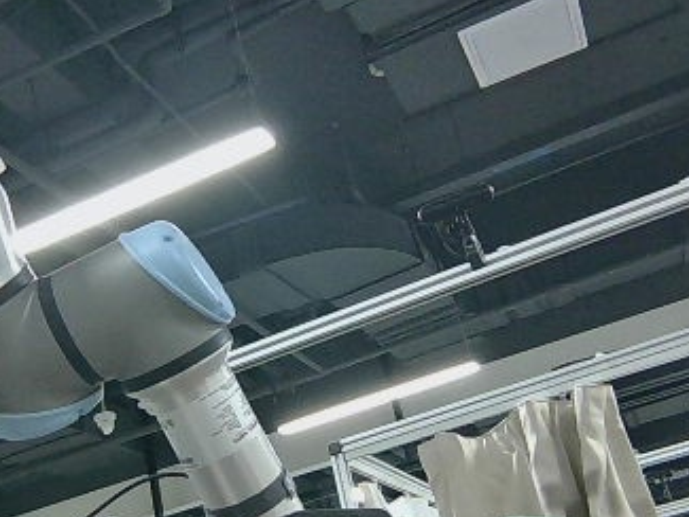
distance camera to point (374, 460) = 93.1 in.
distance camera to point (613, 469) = 75.5 in.
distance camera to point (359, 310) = 62.3 in.
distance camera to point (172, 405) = 33.6 in.
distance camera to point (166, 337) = 33.2 in.
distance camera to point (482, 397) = 81.9 in.
